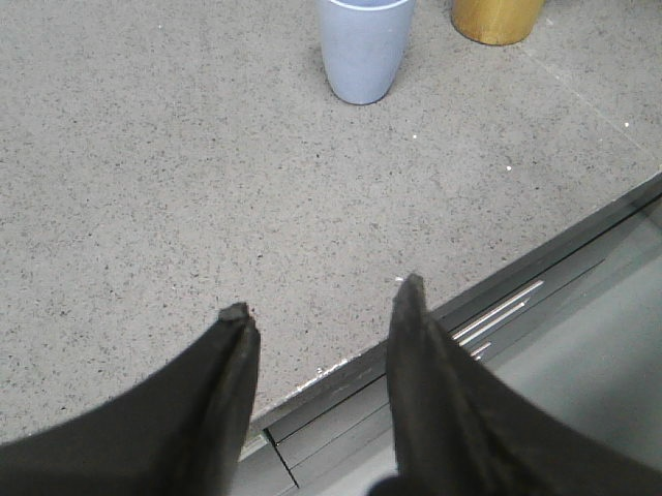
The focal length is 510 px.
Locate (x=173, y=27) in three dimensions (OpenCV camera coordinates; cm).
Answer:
(-15.7, -19.6, 50.6)

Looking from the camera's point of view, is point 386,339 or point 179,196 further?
point 179,196

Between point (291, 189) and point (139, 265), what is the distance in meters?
0.126

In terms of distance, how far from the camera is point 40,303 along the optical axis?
353 millimetres

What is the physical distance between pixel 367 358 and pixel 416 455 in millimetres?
249

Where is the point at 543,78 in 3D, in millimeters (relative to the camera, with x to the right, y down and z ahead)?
(192, -133, 463)

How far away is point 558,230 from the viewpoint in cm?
37.9

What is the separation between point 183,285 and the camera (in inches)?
14.13

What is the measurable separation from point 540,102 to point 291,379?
1.043 feet

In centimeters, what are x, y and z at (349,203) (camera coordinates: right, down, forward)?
(1.3, -1.7, 39.4)

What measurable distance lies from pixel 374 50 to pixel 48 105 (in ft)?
0.958

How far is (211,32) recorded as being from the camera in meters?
0.502

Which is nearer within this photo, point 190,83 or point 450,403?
point 450,403

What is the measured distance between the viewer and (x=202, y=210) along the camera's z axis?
15.44 inches

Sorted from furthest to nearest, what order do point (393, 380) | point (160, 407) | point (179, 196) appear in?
point (179, 196) → point (393, 380) → point (160, 407)

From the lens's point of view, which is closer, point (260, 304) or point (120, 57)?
point (260, 304)

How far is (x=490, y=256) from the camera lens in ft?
1.211

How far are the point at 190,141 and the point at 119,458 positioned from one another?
0.392m

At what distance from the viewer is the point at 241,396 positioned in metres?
0.103

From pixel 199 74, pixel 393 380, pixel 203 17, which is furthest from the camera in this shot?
pixel 203 17

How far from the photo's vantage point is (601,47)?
1.584ft

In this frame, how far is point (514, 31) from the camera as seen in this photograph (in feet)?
1.560

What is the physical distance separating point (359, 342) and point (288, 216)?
112 mm
